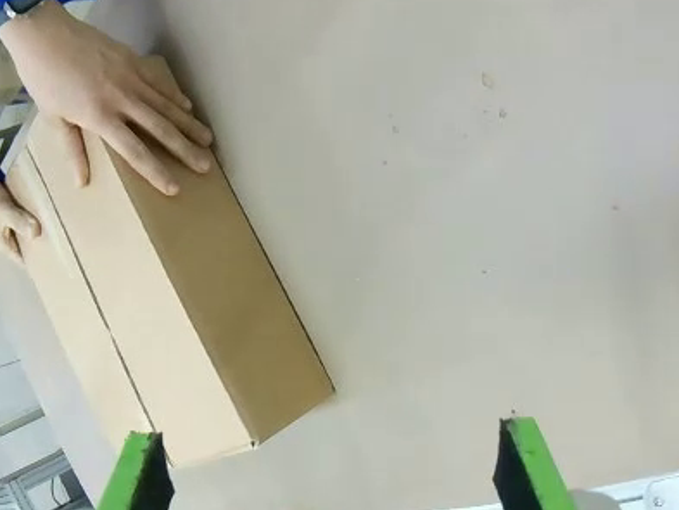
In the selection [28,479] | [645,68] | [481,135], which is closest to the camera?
[645,68]

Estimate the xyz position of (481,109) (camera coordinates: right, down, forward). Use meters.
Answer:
(0.090, -0.091, 0.381)

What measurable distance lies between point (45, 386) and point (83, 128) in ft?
2.113

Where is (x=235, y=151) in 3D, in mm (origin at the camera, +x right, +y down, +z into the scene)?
(-87, -88, 521)

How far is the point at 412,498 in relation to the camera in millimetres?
513

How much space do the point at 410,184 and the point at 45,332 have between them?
706 millimetres

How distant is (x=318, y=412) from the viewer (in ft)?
1.811

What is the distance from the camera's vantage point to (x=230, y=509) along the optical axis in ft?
2.295

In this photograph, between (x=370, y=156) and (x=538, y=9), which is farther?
(x=370, y=156)

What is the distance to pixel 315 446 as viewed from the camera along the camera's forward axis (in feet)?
1.866

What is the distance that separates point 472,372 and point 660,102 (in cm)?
22.8

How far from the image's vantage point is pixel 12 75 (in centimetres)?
228.4

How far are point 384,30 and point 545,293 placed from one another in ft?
0.669

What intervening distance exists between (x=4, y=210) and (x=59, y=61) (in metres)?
0.242

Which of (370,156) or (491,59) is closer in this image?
(491,59)

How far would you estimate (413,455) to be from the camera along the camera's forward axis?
1.632 feet

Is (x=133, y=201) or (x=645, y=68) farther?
(x=133, y=201)

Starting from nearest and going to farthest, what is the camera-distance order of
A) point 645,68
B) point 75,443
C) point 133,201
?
point 645,68, point 133,201, point 75,443

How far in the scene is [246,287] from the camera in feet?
1.668

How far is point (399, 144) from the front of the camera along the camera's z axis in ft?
1.394

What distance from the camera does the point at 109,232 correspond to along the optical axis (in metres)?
0.502

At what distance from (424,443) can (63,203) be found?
0.386 metres

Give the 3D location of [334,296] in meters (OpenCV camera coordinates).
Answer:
(-0.004, 0.033, 0.499)
